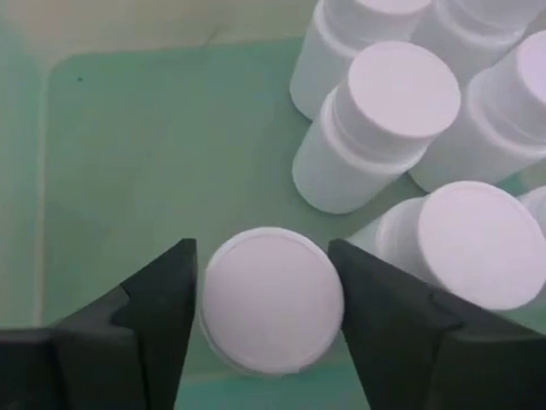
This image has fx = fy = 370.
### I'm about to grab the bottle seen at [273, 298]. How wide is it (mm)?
35 mm

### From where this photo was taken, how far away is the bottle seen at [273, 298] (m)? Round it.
0.09 m

